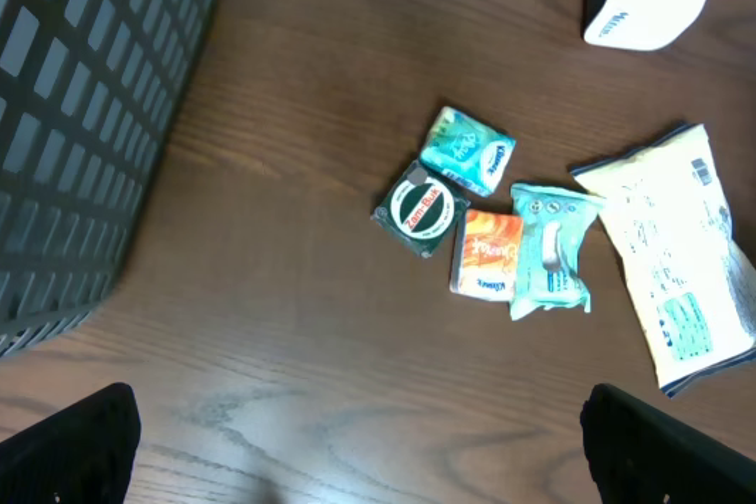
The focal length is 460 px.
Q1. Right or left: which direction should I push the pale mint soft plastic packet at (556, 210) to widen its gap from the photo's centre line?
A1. Right.

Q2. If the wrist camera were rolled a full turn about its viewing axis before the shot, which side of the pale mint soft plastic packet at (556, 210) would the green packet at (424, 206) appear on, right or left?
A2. Left.

